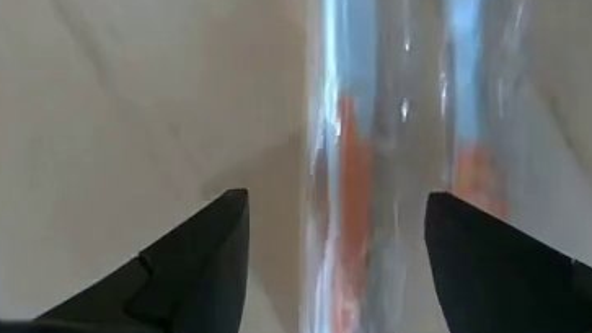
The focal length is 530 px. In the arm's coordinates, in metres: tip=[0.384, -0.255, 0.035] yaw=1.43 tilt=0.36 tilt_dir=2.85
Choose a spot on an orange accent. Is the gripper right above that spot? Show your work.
Orange accent: at (356, 150)
Where the gripper would land: (330, 213)
Gap right in the picture ≈ 0.006 m
Gap up in the picture ≈ 0.015 m
Picture right, in the arm's axes = (cos(yaw), sin(yaw)) = (cos(1.43), sin(1.43)) = (0.140, 0.990)
Picture up, in the arm's axes = (-sin(yaw), cos(yaw)) = (-0.990, 0.140)
Move = gap right × picture right + gap up × picture up = 0.006 × (0.140, 0.990) + 0.015 × (-0.990, 0.140) = (-0.014, 0.008) m
Goal = tip + move = (0.384, -0.255) + (-0.014, 0.008) = (0.370, -0.247) m
Distance to move = √((-0.014)² + 0.008²) = 0.016 m
Lined up (within 0.02 m)? 0.016 < 0.02, so yes
